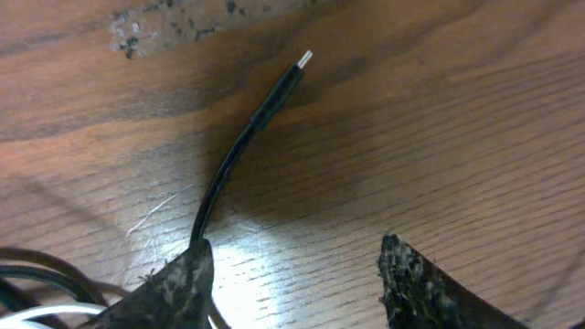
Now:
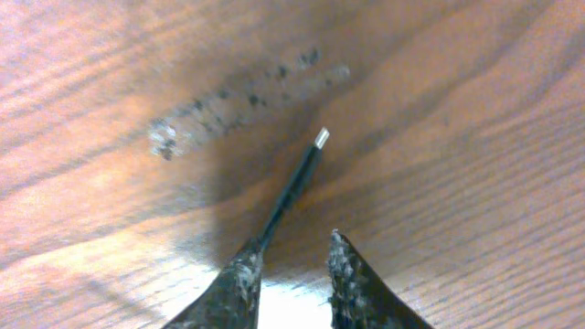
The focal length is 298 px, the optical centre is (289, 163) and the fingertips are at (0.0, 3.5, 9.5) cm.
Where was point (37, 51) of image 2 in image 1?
out of view
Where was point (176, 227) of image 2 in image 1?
[135, 134]
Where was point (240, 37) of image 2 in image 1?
out of view
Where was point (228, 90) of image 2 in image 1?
out of view
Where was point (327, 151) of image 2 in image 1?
[303, 73]
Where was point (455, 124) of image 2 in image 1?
[430, 64]
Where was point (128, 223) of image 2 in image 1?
[79, 124]
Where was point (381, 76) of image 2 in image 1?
[367, 2]
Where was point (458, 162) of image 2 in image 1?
[425, 102]
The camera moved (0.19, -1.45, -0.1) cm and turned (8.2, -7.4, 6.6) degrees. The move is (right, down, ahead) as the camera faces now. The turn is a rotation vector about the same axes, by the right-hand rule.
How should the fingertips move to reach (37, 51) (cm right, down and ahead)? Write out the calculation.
Same point in image 1: out of view, so can't triangulate
Estimated depth ~ 12.2 cm
Right of the camera ~ -10.5 cm
Down from the camera ~ -4.6 cm
Offset = (right, down, depth) - fingertips = (-10.5, -4.6, 12.2) - (0.0, 3.5, 9.5) = (-10.5, -8.1, 2.7) cm
Between the fingers? no
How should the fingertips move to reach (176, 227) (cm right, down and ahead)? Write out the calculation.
Same point in image 1: (135, 134)
Lens distortion: small
With the camera's turn undone = (135, 134) rotated by (-8.2, 7.4, -6.6) degrees = (181, 192)
Shift in y = 192 - 227 = -35 px
Pixels from centre = 192 - 163 = 29 px
Depth = (focal length * move down - pixels from centre * move ahead) / shift = (298 * (-1.45) - 29 * (-0.1)) / (-35) = (-432.1 - (-2.9)) / (-35) = -429.2 / (-35) = 12.3 cm
Right of the camera = (x - centre x) * depth / focal length = (176 - 289) * 12.3 / 298 = -4.7 cm
Down from the camera = (y - centre y) * depth / focal length = (227 - 163) * 12.3 / 298 = 2.6 cm
Offset = (right, down, depth) - fingertips = (-4.7, 2.6, 12.3) - (0.0, 3.5, 9.5) = (-4.7, -0.9, 2.8) cm
Between the fingers? no
